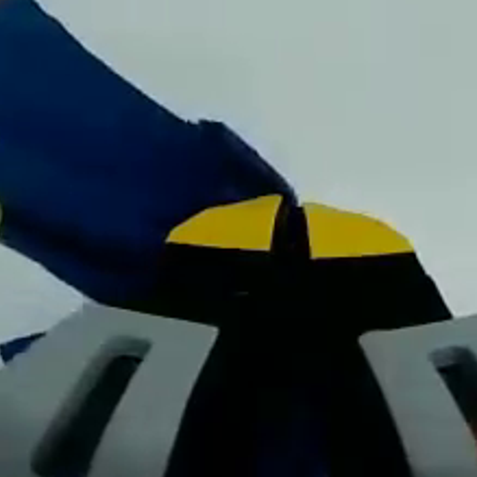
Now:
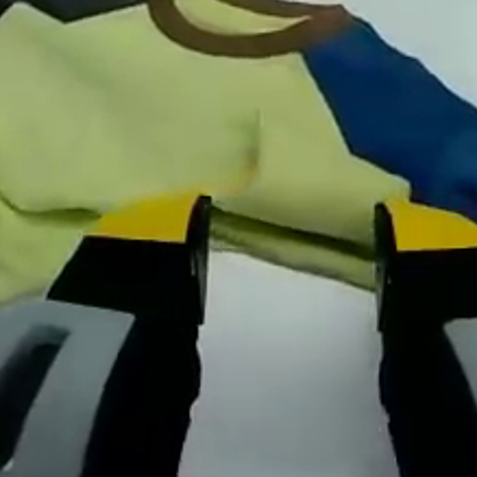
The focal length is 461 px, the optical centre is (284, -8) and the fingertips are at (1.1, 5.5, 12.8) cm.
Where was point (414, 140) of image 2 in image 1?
[36, 96]
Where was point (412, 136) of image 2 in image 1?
[35, 92]
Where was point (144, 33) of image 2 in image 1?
out of view
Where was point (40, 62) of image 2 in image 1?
out of view
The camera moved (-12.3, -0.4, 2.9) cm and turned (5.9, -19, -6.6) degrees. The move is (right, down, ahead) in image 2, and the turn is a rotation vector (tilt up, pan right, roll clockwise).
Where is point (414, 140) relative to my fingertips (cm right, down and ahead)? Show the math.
Match in image 1: (36, 96)
Lens distortion: too large to triangulate
Depth ≈ 20.7 cm
Right of the camera ≈ 6.2 cm
Down from the camera ≈ 7.1 cm
From the fingertips = (right, down, depth) − fingertips = (6.2, 7.1, 20.7) − (1.1, 5.5, 12.8) = (5.1, 1.6, 7.9) cm
Between the fingers? no
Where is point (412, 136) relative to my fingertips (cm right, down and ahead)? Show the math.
Match in image 1: (35, 92)
Lens distortion: too large to triangulate
Depth ≈ 20.9 cm
Right of the camera ≈ 6.2 cm
Down from the camera ≈ 6.9 cm
From the fingertips = (right, down, depth) − fingertips = (6.2, 6.9, 20.9) − (1.1, 5.5, 12.8) = (5.1, 1.4, 8.1) cm
Between the fingers? no
